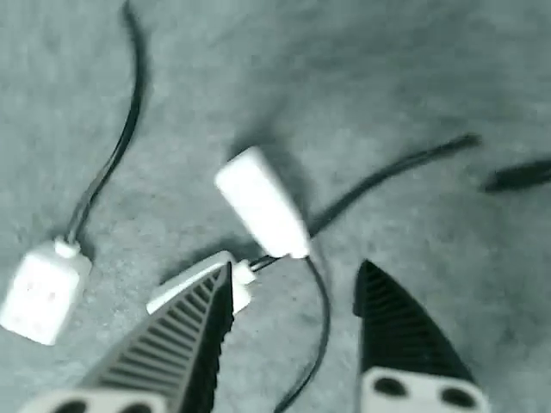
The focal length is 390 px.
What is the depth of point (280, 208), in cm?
17.6
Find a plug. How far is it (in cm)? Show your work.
Location: (46, 286)
Opposite edges: (25, 336), (66, 242)
Size in pixels = sqrt((66 - 25)^2 + (336 - 242)^2) = 103 px
Actual size ≈ 5.3 cm
Distance = focal length * actual size / size in pixels = 390 * 5.3 / 103 = 20.1 cm
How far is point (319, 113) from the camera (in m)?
0.188
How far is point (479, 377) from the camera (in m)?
0.230
